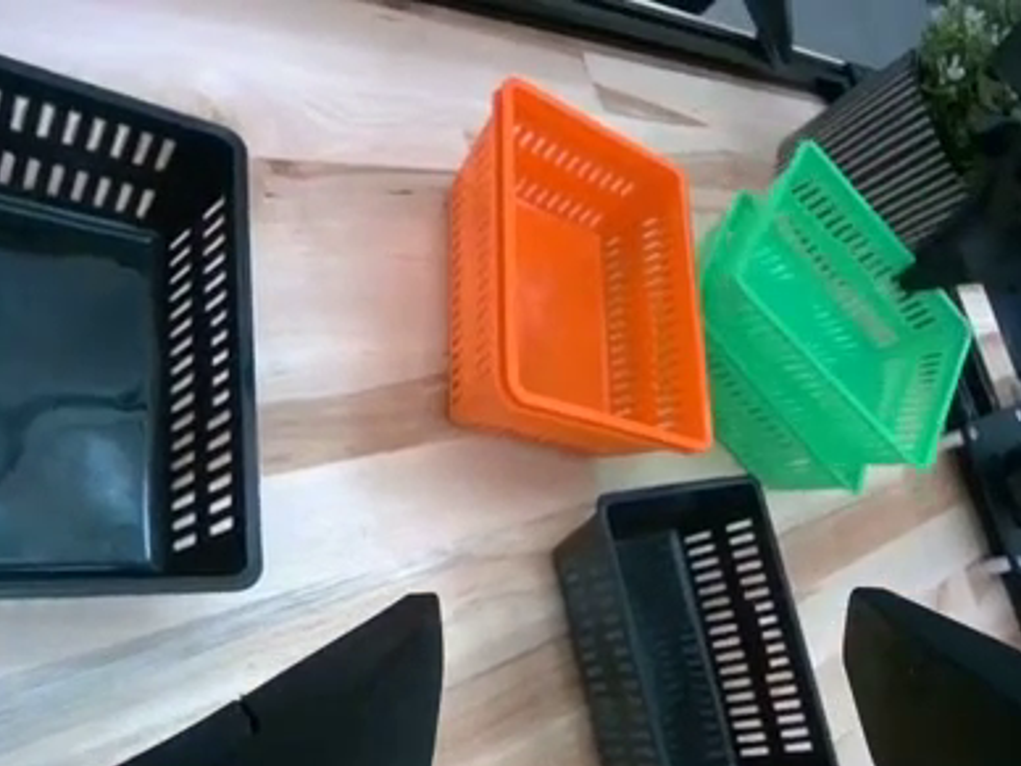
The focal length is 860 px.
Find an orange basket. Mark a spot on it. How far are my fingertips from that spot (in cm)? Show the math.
Where the fingertips would meet: pixel (645, 631), depth: about 11.0 cm
Orange basket: pixel (577, 330), depth: about 44.7 cm
Forward = object depth - fingertip depth = 44.7 - 11.0 = 33.7 cm
Right of the fingertips: about -0.4 cm
Down from the fingertips: about -9.8 cm
Total distance = sqrt(forward^2 + right^2 + down^2) = sqrt(33.7^2 + (-0.4)^2 + (-9.8)^2) = 35.1 cm
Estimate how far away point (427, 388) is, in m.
0.378
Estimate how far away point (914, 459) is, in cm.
47.5
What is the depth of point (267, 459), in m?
0.321
